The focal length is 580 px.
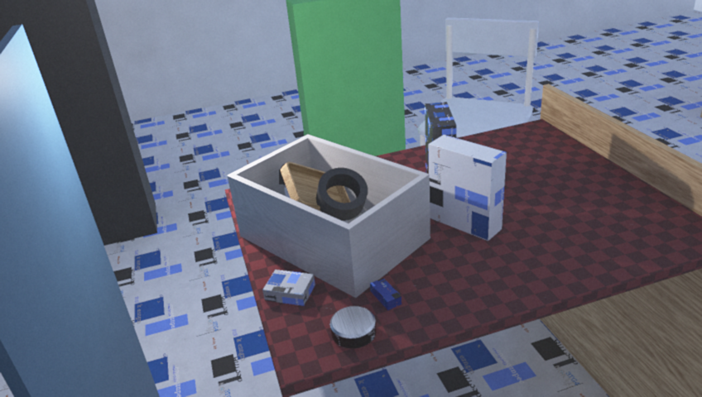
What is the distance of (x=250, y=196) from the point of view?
1306 millimetres

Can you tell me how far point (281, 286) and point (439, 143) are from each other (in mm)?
474

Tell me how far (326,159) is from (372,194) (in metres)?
0.158

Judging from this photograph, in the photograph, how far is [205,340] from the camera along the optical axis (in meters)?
2.226

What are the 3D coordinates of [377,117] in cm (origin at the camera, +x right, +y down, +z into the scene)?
(12.9, -39.2, 279.7)

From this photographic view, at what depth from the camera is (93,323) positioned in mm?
1302

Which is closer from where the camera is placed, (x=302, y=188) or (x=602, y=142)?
(x=302, y=188)

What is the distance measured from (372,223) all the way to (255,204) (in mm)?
299

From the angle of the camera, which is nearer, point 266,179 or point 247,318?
point 266,179

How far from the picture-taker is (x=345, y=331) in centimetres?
106.4

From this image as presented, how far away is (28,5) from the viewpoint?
2269mm

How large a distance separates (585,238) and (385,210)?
47.6 centimetres

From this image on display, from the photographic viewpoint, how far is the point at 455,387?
1938mm

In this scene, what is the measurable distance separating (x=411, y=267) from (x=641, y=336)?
0.817m

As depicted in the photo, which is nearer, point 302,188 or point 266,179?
point 302,188

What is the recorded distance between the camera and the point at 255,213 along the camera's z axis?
1.325m

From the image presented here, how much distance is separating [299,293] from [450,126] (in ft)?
1.754

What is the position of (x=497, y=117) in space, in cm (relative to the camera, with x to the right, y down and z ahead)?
(67.0, -37.2, 265.6)

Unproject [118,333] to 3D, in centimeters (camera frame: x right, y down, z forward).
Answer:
(-61.1, 35.6, 153.2)

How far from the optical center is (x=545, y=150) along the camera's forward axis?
167.2cm

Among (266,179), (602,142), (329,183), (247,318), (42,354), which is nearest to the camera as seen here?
(42,354)

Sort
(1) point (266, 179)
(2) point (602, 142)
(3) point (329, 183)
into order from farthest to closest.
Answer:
(2) point (602, 142), (1) point (266, 179), (3) point (329, 183)

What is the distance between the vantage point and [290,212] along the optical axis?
48.13 inches
